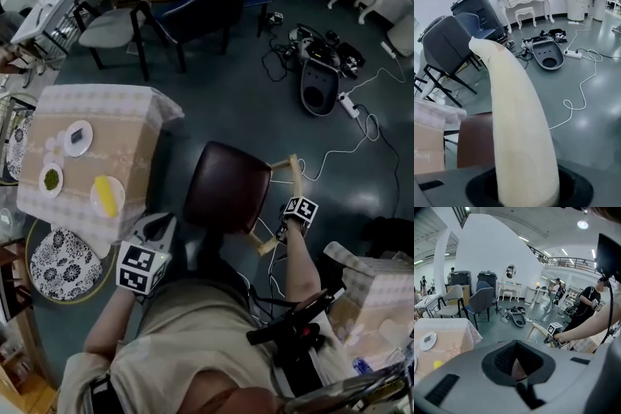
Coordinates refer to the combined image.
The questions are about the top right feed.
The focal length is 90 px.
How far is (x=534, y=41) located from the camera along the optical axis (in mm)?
1190

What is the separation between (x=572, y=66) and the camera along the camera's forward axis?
0.868 metres

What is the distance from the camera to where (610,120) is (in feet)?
1.669

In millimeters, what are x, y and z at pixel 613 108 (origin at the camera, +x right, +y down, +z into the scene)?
(842, 22, 535)

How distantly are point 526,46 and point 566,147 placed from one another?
126.4 cm

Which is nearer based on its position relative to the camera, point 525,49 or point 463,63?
point 463,63

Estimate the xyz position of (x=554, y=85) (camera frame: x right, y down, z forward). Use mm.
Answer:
(356, -177, 820)

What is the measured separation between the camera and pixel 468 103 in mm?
1129

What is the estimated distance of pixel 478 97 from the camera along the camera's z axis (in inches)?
43.21

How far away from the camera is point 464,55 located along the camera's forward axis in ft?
2.518

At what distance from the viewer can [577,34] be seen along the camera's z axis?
3.732 ft

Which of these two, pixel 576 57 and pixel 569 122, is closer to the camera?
pixel 569 122

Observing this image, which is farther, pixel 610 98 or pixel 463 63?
pixel 463 63

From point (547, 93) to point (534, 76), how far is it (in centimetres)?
25.9

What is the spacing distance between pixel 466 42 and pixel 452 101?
0.935 metres

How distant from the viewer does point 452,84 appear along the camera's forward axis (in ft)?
4.947

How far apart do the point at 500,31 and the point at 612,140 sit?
218.7cm
